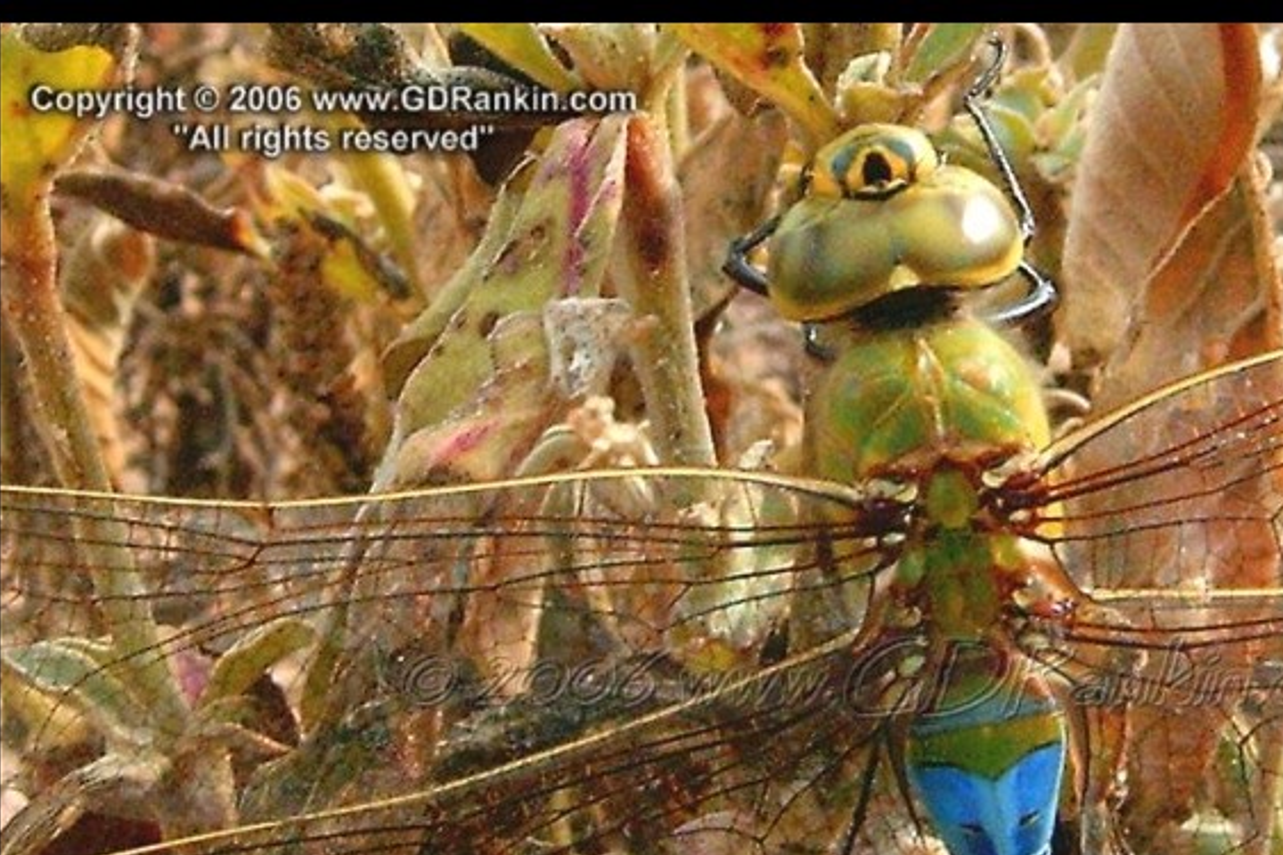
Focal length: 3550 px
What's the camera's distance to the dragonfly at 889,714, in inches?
That's 5 inches.

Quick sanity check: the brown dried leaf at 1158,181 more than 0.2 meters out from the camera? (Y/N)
N.

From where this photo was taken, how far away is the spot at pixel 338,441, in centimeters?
About 18 centimeters from the camera.

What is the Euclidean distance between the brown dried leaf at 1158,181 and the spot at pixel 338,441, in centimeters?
Approximately 5 centimeters.

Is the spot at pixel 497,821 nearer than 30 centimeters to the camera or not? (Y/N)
Y.

